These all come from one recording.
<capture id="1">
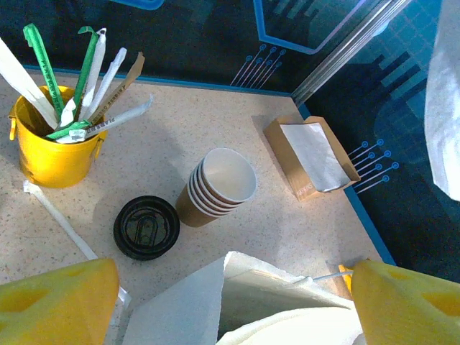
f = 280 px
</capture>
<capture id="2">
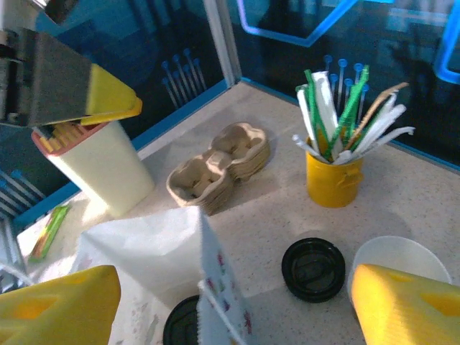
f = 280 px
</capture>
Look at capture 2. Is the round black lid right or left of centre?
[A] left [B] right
[B]
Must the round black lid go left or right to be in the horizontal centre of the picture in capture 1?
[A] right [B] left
[A]
